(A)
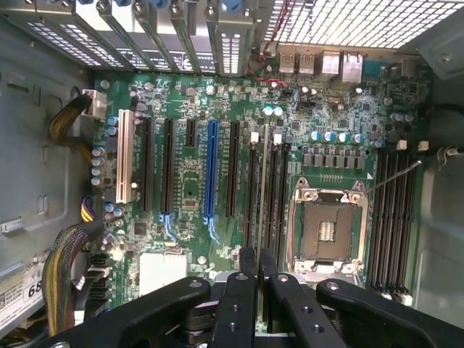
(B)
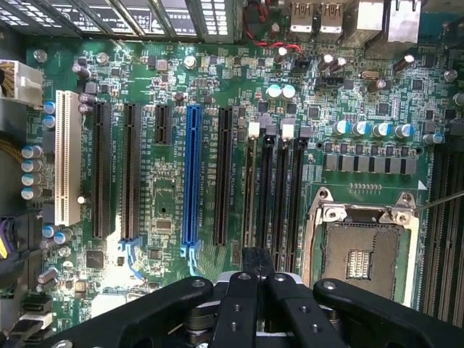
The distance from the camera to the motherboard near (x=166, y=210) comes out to 19.3 cm.
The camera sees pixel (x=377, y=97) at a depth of 18.6 cm.
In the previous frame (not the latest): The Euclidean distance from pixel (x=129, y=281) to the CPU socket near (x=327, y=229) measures 20.1 cm.
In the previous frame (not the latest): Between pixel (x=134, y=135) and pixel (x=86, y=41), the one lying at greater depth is pixel (x=134, y=135).
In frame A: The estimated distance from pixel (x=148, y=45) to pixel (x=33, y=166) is 12.0 cm.
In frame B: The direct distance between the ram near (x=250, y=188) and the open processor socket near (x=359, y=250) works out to 8.6 cm.
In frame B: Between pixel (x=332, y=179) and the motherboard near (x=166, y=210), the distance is 11.3 cm.
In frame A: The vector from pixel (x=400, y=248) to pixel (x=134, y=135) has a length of 28.2 cm.
